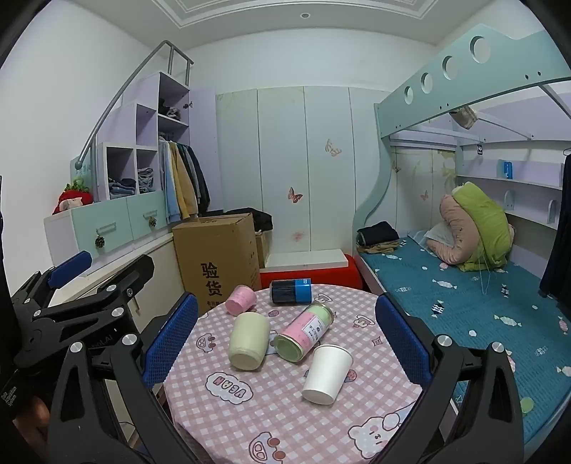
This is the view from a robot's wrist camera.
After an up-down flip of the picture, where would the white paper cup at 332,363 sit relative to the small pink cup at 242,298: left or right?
right
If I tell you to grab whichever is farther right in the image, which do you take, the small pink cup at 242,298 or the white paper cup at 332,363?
the white paper cup
